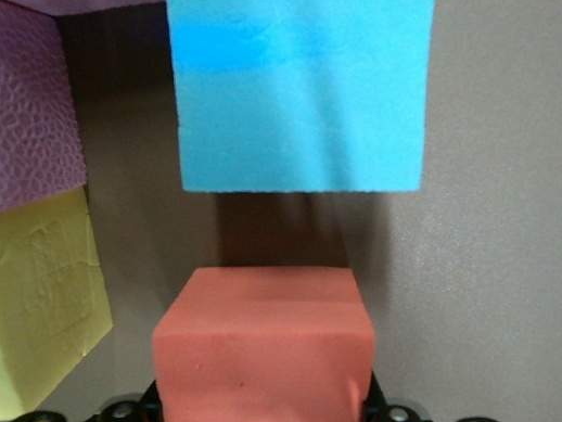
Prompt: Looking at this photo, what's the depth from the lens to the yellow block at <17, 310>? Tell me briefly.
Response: 12.6cm.

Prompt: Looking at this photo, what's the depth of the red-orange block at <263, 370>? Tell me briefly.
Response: 11.4cm.

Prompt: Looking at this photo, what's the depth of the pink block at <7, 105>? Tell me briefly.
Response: 12.5cm.

